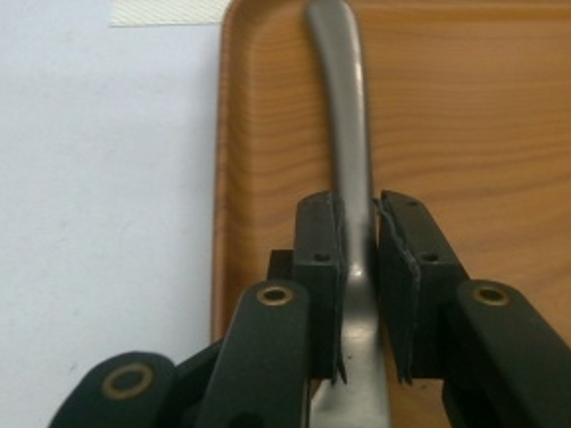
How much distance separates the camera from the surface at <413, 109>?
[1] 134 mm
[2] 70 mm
[1] 134 mm
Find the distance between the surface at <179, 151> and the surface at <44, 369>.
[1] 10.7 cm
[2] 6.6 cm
[2] 6.6 cm
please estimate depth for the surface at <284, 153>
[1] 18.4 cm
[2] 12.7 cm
[2] 12.7 cm
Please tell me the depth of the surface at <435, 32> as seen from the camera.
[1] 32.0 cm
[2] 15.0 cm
[2] 15.0 cm
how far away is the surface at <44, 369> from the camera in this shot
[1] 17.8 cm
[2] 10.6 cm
[2] 10.6 cm
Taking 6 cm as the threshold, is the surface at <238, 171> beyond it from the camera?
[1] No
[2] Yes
[2] Yes
